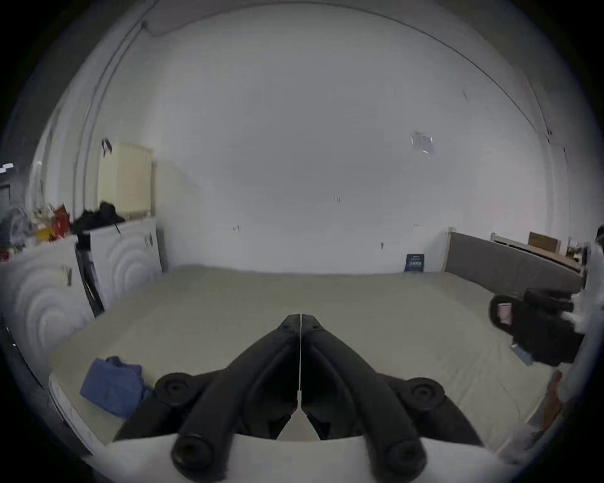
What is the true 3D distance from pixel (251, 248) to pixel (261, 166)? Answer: Approximately 52.2 centimeters.
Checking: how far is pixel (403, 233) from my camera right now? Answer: Maybe 113.3 centimeters.
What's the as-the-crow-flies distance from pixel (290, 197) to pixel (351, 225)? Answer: Looks like 42.3 centimeters.
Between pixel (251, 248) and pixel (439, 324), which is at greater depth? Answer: That's pixel (251, 248).
